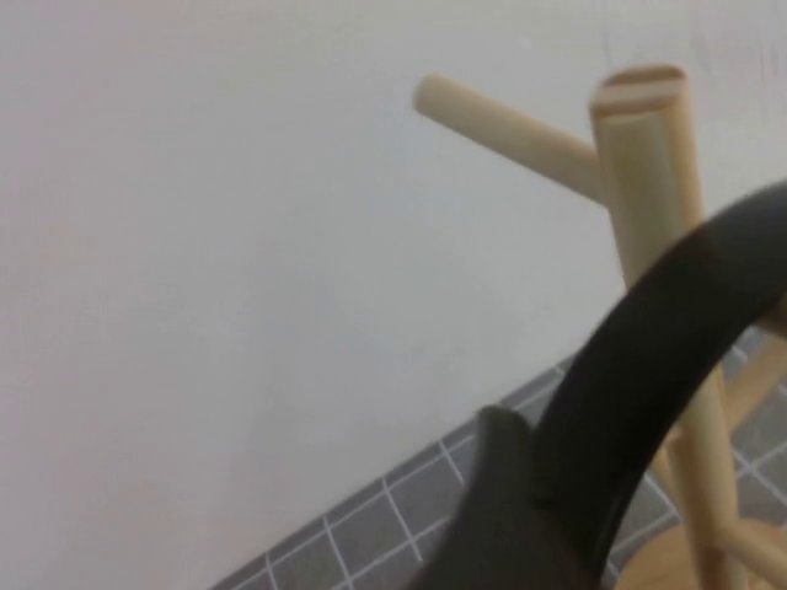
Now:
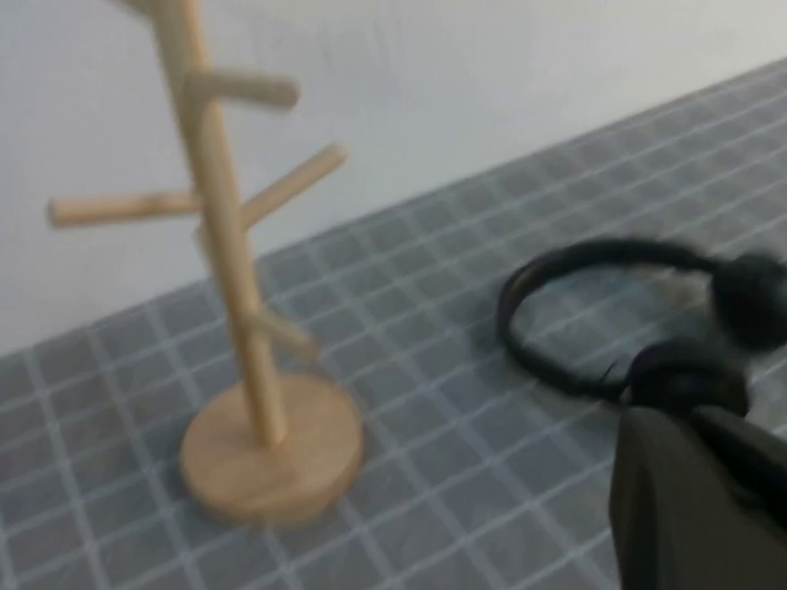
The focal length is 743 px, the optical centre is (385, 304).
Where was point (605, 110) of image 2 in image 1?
out of view
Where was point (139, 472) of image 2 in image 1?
out of view
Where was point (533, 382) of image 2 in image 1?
out of view
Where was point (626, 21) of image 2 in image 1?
out of view
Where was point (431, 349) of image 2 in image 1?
out of view
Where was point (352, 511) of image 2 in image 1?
out of view
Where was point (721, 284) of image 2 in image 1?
out of view
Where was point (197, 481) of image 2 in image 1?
out of view
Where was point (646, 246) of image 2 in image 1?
out of view
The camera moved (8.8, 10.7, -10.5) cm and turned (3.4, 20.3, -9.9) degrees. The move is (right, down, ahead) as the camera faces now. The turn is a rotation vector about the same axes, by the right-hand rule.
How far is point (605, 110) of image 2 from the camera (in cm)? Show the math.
In image 1: out of view, so can't triangulate
Depth ~ 78.4 cm
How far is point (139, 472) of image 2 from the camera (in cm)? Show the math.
In image 1: out of view, so can't triangulate
Depth ~ 47.3 cm
